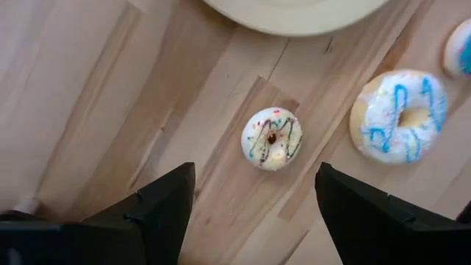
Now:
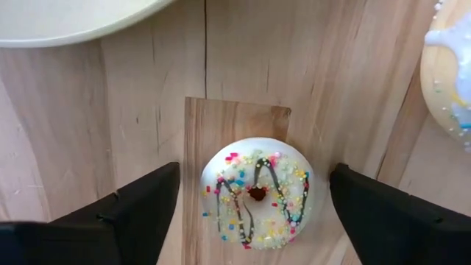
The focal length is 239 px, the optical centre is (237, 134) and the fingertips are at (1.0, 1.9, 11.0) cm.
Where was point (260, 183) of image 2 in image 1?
[283, 130]
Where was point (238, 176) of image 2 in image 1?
[277, 121]
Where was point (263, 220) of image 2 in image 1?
[273, 152]
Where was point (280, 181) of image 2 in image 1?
[292, 131]
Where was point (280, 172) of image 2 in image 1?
[294, 127]
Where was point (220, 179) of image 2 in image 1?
[268, 119]
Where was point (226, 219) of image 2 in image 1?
[259, 143]
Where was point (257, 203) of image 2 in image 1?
[270, 143]
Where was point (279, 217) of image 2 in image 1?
[282, 152]
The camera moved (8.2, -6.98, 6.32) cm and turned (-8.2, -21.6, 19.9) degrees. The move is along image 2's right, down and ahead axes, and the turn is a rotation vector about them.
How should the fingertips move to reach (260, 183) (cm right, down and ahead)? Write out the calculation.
In image 1: (283, 130)
Lens distortion: small
Without the rotation = (283, 130) rotated by (8.2, 21.6, -19.9) degrees = (377, 56)
Parallax in y = 56 - 183 = -127 px
Pixels from centre = 56 - 134 = -78 px
Depth = (focal length · move down - pixels from centre · move ahead) / parallax = (239 · (-6.98) - (-78) · 6.32) / (-127) = (-1668.22 - (-492.96)) / (-127) = -1175.26 / (-127) = 9.3 cm
Right of the camera = (x - centre x) · depth / focal length = (260 - 237) · 9.3 / 239 = 0.9 cm
Down from the camera = (y - centre y) · depth / focal length = (183 - 134) · 9.3 / 239 = 1.9 cm
From the fingertips = (right, down, depth) - fingertips = (0.9, 1.9, 9.3) - (1.0, 1.9, 11.0) = (-0.1, 0.0, -1.7) cm
Between the fingers? yes
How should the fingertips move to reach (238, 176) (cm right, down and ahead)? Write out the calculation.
In image 1: (277, 121)
Lens distortion: small
Without the rotation = (277, 121) rotated by (8.2, 21.6, -19.9) degrees = (366, 49)
Parallax in x = 366 - 238 = 128 px
Pixels from centre = 366 - 237 = 129 px
Depth = (focal length · move right - pixels from centre · move ahead) / parallax = (239 · 8.2 - 129 · 6.32) / 128 = (1959.8 - 815.28) / 128 = 1144.52 / 128 = 8.9 cm
Right of the camera = (x - centre x) · depth / focal length = (238 - 237) · 8.9 / 239 = 0.0 cm
Down from the camera = (y - centre y) · depth / focal length = (176 - 134) · 8.9 / 239 = 1.6 cm
From the fingertips = (right, down, depth) - fingertips = (0.0, 1.6, 8.9) - (1.0, 1.9, 11.0) = (-1.0, -0.3, -2.1) cm
Between the fingers? maybe
